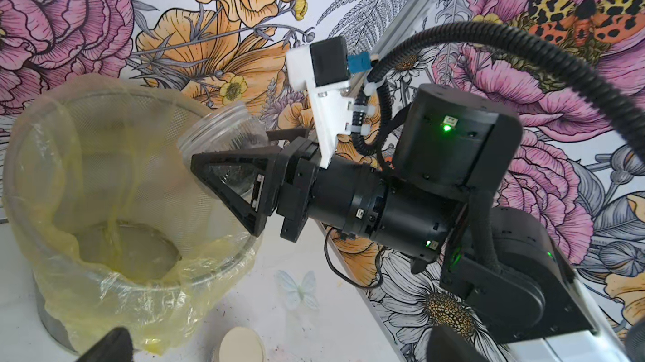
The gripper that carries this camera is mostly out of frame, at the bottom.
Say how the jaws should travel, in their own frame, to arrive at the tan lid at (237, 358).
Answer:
left by 2.7in, down by 13.6in, forward by 8.9in
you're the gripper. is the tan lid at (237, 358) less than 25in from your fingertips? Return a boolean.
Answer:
true
